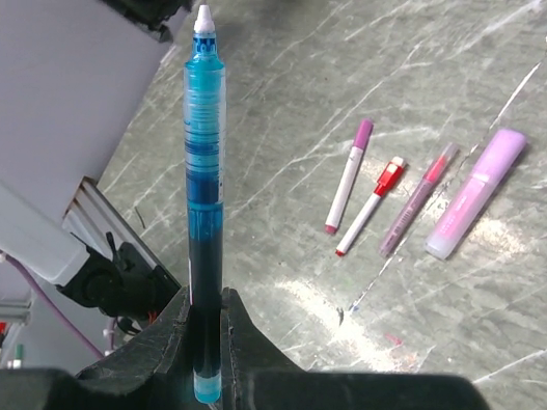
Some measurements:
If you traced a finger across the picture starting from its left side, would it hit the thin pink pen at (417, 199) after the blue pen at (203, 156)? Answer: yes
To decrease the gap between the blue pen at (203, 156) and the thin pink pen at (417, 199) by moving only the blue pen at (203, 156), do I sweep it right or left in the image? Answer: right
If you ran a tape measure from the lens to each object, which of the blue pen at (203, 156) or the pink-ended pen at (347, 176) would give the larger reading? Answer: the pink-ended pen
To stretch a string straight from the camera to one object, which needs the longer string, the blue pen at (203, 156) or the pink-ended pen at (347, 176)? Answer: the pink-ended pen
